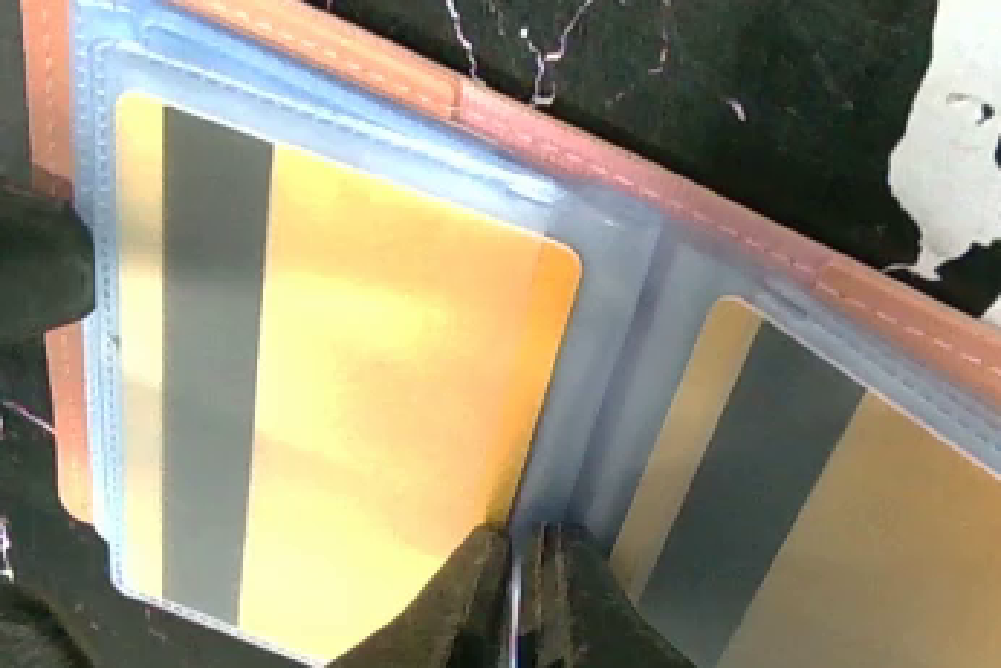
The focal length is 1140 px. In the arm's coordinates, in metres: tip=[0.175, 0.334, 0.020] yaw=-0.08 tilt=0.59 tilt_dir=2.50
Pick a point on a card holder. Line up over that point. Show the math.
Card holder: pixel (857, 498)
Where the gripper would land: (518, 543)
Offset right in the picture ~ 0.042 m
Offset up in the picture ~ 0.024 m
Picture right, in the arm's axes = (cos(yaw), sin(yaw)) = (cos(-0.08), sin(-0.08)) = (0.997, -0.080)
Picture up, in the arm's axes = (-sin(yaw), cos(yaw)) = (0.080, 0.997)
Move = offset right * picture right + offset up * picture up = 0.042 * (0.997, -0.080) + 0.024 * (0.080, 0.997) = (0.044, 0.021) m
Target = tip + move = (0.175, 0.334) + (0.044, 0.021) = (0.219, 0.355) m
Distance to move = sqrt(0.044**2 + 0.021**2) = 0.049 m
Lined up before moving (within 0.02 m)? 0.049 >= 0.02, so no
